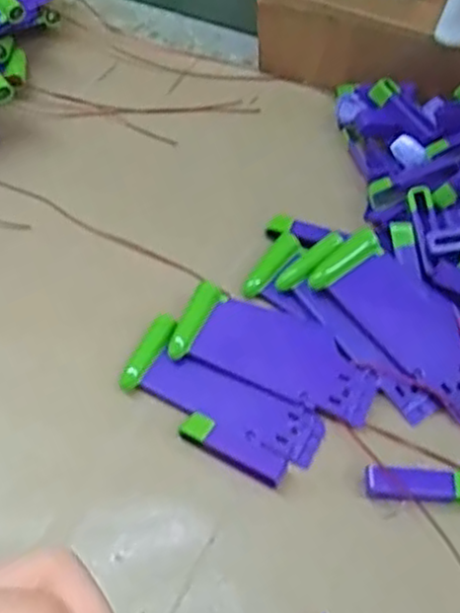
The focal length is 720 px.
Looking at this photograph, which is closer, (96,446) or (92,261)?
(96,446)

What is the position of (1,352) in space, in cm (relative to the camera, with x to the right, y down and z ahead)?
(-10.7, 2.1, 34.2)

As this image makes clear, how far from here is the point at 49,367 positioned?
33.5 cm

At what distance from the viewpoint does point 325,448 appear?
12.12 inches

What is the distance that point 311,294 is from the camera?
1.089 ft

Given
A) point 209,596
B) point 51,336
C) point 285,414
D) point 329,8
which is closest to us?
point 209,596

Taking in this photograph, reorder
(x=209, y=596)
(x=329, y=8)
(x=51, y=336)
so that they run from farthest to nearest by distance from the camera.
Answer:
(x=329, y=8)
(x=51, y=336)
(x=209, y=596)

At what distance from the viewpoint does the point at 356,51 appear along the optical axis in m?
0.40

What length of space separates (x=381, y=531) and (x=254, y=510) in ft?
0.16

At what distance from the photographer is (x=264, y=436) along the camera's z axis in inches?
12.09

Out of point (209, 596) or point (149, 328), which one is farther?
point (149, 328)

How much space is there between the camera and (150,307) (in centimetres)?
34.5

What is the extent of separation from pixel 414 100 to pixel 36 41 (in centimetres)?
25.5

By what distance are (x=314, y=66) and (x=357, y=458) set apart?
9.45 inches

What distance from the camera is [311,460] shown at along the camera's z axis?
0.30 meters

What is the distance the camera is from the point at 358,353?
319mm

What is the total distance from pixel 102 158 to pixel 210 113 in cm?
7.1

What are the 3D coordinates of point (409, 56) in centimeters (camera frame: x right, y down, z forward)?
(9.9, -13.7, 38.4)

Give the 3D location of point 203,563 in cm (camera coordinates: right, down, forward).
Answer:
(-1.0, 9.6, 28.6)

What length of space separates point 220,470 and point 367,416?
6.6 cm

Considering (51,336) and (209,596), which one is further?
(51,336)

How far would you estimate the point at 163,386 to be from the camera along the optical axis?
32.1cm

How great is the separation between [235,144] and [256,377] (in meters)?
0.15
